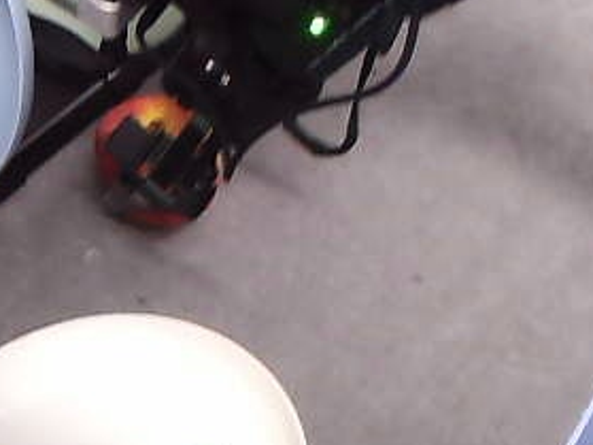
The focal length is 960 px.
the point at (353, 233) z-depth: 62cm
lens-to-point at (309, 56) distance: 50cm
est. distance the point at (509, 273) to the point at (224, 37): 23cm
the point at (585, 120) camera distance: 68cm
